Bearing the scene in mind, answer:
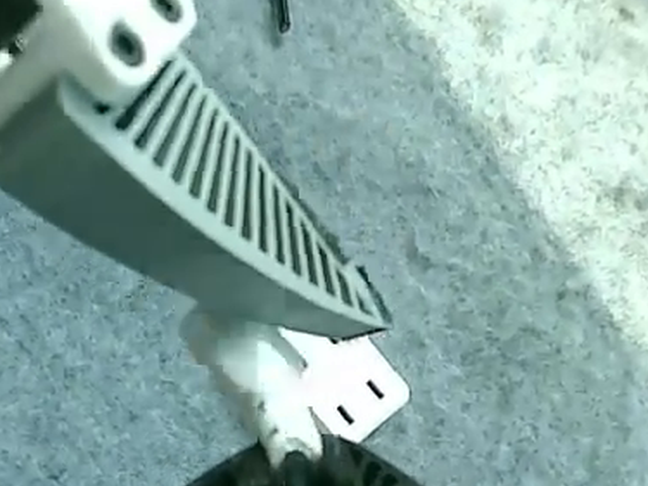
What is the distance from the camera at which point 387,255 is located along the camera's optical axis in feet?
0.86

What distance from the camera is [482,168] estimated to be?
0.892 ft

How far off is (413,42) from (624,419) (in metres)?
0.15

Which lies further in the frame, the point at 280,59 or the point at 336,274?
the point at 280,59

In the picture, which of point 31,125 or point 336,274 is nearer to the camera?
point 31,125

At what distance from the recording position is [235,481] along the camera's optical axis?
4.37 inches

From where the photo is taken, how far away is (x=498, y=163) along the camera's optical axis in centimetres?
27.3

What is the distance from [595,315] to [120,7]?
0.21m

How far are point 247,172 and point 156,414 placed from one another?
13.7 centimetres

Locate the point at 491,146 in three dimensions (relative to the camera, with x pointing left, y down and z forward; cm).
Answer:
(-5.9, -3.4, 27.4)

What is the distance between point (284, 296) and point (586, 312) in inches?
6.70

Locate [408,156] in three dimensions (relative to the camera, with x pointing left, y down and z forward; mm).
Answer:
(-29, -29, 268)

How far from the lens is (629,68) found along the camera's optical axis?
286 mm

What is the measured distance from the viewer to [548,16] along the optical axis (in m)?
0.29

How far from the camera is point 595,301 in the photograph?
263 mm

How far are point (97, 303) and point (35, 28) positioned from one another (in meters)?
0.16

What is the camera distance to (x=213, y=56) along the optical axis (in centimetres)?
27.0

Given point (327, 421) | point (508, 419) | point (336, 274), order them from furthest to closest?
point (508, 419) → point (327, 421) → point (336, 274)

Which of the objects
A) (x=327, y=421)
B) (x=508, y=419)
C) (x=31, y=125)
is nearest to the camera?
(x=31, y=125)

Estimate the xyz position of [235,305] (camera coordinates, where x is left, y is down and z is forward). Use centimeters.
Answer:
(1.4, 1.0, 12.1)

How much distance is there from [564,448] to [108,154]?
0.651 ft

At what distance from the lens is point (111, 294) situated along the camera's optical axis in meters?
0.25

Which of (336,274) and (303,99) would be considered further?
(303,99)
